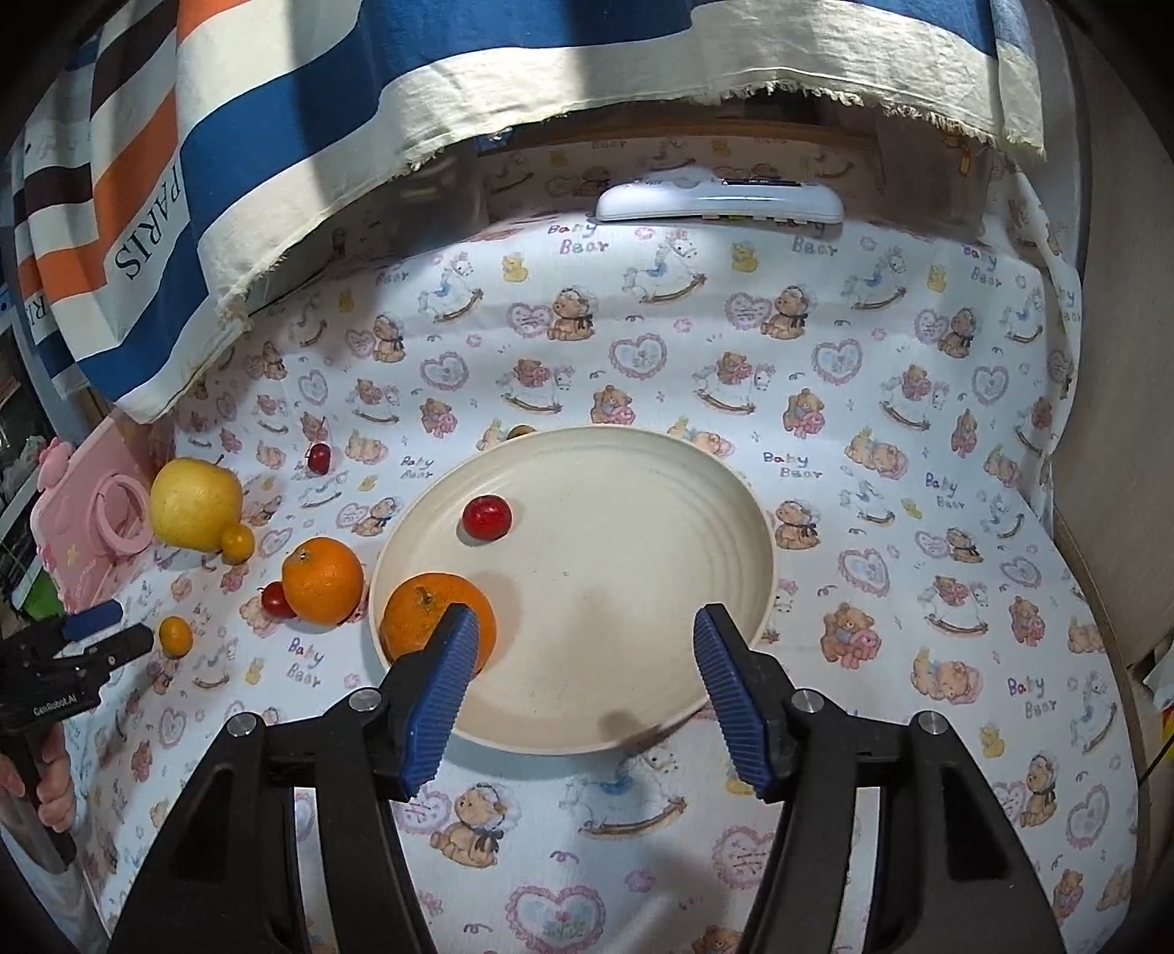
Judging by the image, how wide do you think the small red fruit near 486,518 is in mm?
Answer: 28 millimetres.
Which is the more faraway one, the bear-print cloth or the orange near 323,571?
Answer: The bear-print cloth.
Depth reading at the white remote in mm?
Answer: 201 millimetres.
